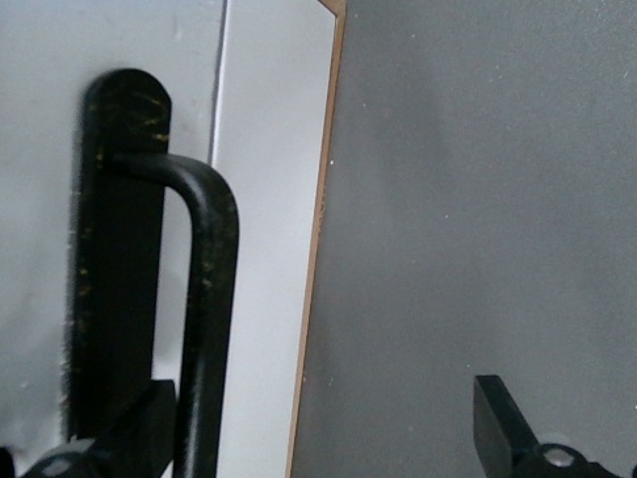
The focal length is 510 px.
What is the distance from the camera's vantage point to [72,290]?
13.3 centimetres

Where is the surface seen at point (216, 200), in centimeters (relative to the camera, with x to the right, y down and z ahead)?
(-2.5, -1.0, 12.9)

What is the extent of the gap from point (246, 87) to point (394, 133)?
4.17 inches

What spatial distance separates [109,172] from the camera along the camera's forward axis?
5.22 inches

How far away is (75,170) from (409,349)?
0.208 metres

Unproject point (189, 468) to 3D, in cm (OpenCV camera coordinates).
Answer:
(-3.3, 6.0, 13.8)

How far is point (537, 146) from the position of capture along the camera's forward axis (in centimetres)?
24.6

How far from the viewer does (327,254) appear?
0.295m

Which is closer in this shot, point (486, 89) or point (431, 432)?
point (486, 89)

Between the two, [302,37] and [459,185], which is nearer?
[302,37]

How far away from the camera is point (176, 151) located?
0.528 feet

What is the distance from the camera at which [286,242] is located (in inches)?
9.97

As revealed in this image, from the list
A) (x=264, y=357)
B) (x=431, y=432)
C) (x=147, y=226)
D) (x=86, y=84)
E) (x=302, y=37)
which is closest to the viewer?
(x=86, y=84)

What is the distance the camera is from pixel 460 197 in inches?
10.36

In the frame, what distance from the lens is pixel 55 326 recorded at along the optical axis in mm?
130

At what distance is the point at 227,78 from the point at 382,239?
136 mm

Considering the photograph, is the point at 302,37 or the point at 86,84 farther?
the point at 302,37

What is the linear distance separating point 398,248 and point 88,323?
0.581 feet

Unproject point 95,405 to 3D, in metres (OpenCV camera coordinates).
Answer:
(-0.060, 0.044, 0.143)

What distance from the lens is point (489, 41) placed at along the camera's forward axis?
0.248 m

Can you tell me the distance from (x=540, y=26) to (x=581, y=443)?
0.701ft

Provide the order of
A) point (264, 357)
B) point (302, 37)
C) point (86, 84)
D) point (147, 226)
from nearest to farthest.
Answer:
1. point (86, 84)
2. point (147, 226)
3. point (302, 37)
4. point (264, 357)

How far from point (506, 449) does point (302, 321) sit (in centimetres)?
18.5
